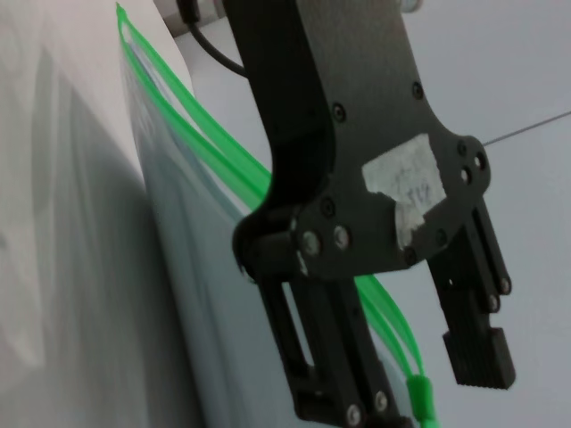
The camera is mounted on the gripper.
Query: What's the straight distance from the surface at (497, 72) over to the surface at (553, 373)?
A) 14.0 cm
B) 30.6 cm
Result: B
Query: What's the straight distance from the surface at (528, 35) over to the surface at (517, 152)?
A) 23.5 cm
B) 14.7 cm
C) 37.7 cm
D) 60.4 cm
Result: B
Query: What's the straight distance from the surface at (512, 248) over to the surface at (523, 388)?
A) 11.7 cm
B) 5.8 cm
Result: A
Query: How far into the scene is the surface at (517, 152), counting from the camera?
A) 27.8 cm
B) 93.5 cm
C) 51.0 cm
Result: C
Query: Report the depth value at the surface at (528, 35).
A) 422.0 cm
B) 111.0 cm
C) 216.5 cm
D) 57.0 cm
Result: D
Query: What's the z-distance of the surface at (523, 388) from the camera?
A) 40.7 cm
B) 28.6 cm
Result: A
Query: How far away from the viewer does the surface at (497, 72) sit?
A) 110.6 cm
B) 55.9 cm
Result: B
